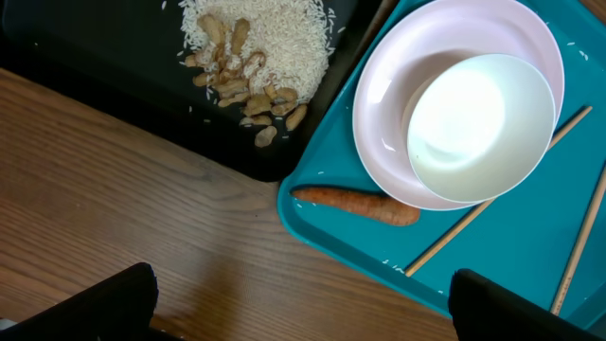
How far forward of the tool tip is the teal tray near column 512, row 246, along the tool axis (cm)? 20.0 cm
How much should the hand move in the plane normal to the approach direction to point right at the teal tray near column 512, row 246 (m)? right: 0.234 m and down: 0.154 m
